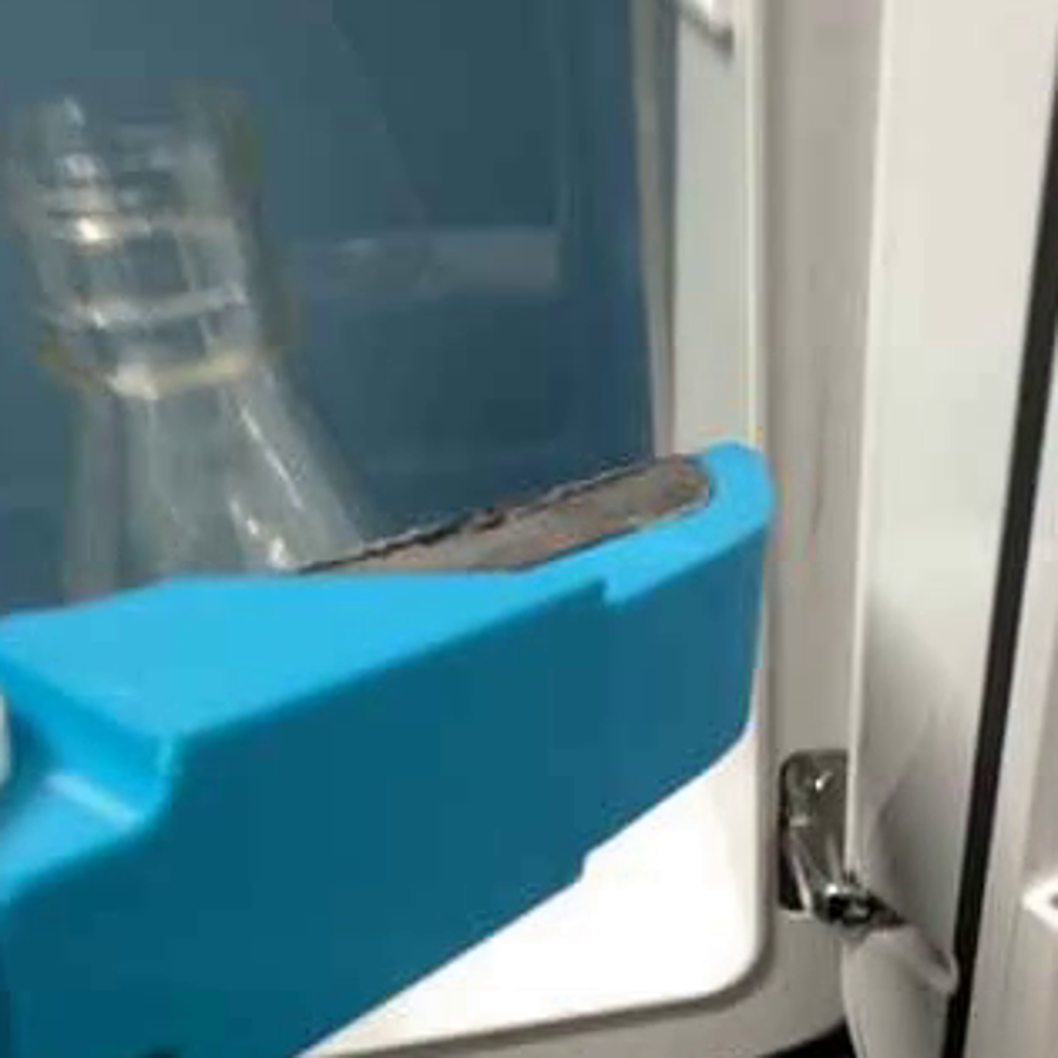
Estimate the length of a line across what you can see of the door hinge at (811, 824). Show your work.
Real size: about 2.8 cm
Endpoints: (790, 758), (843, 925)
Apparent size = sqrt((843 - 790)^2 + (925 - 758)^2) = 175 px
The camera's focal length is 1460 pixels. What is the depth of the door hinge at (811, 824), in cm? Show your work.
Distance = focal length * real size / apparent size = 1460 * 2.8 / 175 = 23.4 cm
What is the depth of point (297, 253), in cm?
37.4
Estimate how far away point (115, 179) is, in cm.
20.1
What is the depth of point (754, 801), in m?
0.24
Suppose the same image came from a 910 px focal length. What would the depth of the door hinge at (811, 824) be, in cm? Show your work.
Distance = focal length * real size / apparent size = 910 * 2.8 / 175 = 14.6 cm
